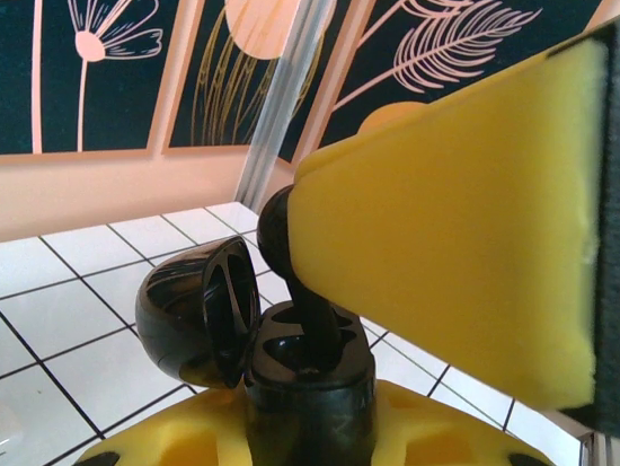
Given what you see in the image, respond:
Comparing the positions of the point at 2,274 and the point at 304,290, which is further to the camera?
the point at 2,274

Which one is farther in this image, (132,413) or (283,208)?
(132,413)

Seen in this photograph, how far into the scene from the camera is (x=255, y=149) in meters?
0.89

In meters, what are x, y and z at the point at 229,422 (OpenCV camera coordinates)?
(-0.013, 0.031, 0.072)

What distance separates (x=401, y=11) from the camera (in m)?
0.73

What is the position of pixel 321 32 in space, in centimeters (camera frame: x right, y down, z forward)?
(2.1, -35.7, 79.8)

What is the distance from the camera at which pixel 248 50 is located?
2.426 ft

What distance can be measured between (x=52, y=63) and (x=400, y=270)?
22.44 inches

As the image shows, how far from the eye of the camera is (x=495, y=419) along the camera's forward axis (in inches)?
23.80

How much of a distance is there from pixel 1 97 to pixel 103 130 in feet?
0.44

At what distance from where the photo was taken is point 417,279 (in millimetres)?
50

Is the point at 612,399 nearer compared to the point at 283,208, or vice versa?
the point at 612,399

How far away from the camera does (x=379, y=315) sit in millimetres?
55

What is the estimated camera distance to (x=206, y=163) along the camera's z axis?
80.1 centimetres

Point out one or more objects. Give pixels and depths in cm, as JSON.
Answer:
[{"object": "tiled tabletop", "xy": [52, 274], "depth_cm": 52.4}, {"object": "black charging case", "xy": [307, 405], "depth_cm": 6.7}]

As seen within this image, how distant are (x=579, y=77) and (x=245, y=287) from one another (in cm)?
7.4

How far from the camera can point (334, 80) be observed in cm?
81.0
